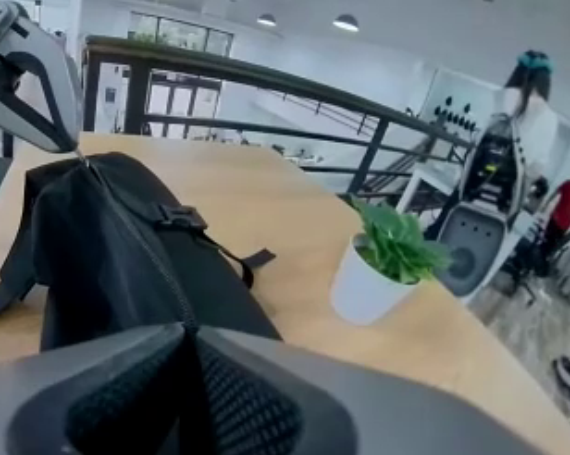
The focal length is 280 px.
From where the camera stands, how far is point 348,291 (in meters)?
0.40

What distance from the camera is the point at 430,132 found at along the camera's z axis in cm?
199.3

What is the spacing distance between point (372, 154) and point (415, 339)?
1.47m

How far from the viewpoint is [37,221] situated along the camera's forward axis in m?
0.17

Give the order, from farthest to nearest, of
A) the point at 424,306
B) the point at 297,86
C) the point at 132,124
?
1. the point at 297,86
2. the point at 132,124
3. the point at 424,306

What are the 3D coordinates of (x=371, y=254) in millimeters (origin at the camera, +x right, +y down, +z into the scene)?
(125, 39, 423)

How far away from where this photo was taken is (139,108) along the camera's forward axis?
768mm

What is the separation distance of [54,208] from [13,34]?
0.15 meters

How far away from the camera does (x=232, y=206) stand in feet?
1.82

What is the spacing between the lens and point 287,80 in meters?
1.03

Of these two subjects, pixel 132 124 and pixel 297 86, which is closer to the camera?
pixel 132 124

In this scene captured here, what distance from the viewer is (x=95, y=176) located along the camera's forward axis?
0.19 m

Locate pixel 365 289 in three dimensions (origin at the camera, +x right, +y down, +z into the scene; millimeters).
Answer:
(104, 79, 374)

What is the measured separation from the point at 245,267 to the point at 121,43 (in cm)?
74.5

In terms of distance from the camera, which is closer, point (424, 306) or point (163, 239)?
point (163, 239)

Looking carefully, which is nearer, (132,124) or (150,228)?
(150,228)

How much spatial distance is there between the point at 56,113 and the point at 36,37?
6.5cm

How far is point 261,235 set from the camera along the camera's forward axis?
0.51 meters

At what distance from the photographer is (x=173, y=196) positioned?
268mm

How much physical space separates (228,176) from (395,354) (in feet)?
1.65

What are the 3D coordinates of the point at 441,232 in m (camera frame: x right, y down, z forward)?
(0.800, 0.036, 1.449)

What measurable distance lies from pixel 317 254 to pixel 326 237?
2.98 inches

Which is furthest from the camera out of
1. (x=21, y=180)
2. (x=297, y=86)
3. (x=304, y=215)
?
(x=297, y=86)
